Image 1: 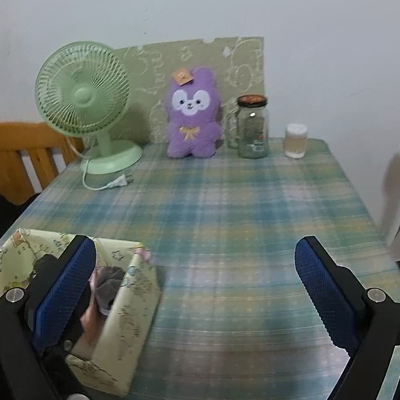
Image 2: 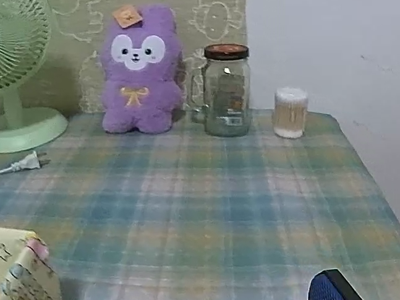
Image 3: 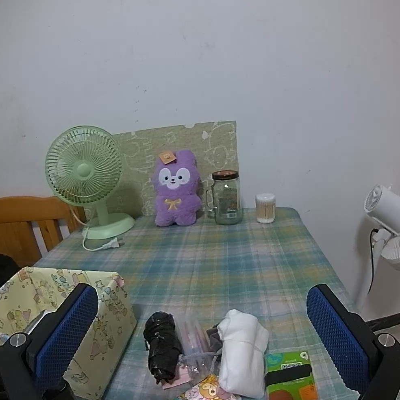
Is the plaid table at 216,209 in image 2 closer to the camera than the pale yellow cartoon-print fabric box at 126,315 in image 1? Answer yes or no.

no

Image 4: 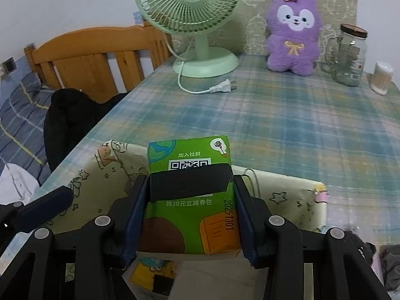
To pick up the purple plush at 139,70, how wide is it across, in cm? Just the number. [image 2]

12.9

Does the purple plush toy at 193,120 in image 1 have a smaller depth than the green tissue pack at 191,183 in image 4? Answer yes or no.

no

